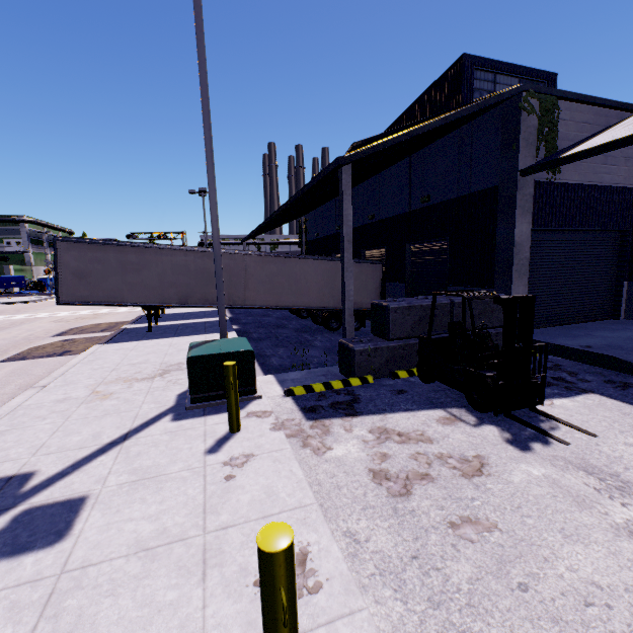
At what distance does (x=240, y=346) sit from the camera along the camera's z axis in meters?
6.93

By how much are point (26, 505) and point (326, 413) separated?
4.44m

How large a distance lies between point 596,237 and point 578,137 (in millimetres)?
3657

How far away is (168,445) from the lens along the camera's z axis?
203 inches

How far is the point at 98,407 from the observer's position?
6.71 meters

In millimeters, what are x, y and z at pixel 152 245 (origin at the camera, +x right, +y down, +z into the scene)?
(-7300, -3151, 14442)

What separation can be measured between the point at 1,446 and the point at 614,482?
903cm

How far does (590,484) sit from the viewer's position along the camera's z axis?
4.11 metres

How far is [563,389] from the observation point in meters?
7.13

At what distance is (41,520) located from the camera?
12.0 feet

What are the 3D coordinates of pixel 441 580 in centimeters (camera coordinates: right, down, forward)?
(113, 240, 294)

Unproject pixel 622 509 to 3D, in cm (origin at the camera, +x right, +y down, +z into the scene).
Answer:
(348, 220, 368)

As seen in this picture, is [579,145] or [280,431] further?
[579,145]

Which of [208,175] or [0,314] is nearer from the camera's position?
[208,175]

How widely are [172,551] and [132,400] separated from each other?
464 centimetres

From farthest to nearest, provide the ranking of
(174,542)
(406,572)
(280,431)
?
(280,431)
(174,542)
(406,572)

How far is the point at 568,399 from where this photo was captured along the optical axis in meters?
6.61

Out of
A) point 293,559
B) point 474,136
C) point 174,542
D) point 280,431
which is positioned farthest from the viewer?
point 474,136

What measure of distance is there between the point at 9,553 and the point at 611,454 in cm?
752

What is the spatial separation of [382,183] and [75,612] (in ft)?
61.7

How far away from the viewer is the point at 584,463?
14.9ft

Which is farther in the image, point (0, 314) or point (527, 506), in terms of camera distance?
point (0, 314)

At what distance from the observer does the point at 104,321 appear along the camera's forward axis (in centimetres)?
2084
